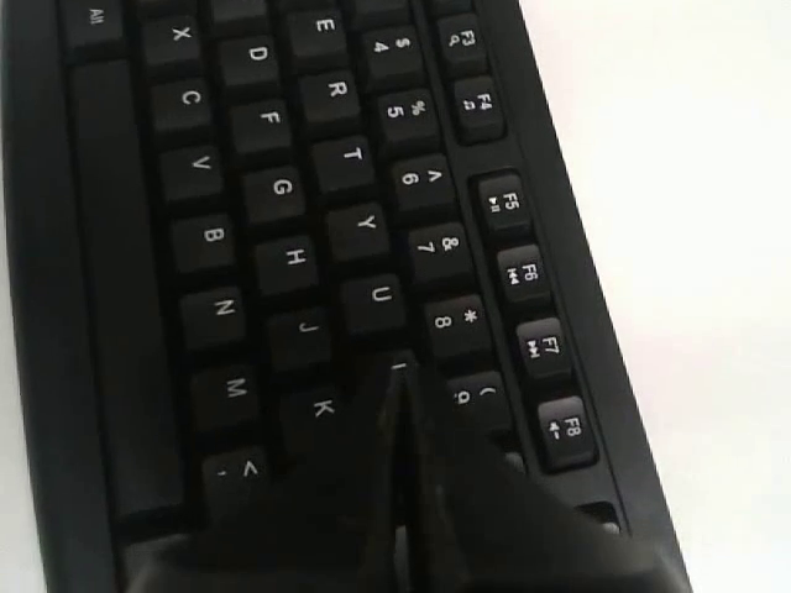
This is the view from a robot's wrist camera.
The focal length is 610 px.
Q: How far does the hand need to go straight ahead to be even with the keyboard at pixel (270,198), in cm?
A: 5.0
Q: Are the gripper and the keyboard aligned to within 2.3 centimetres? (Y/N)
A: N
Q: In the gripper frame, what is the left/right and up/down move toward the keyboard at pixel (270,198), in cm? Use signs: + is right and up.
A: -3.2, 3.7
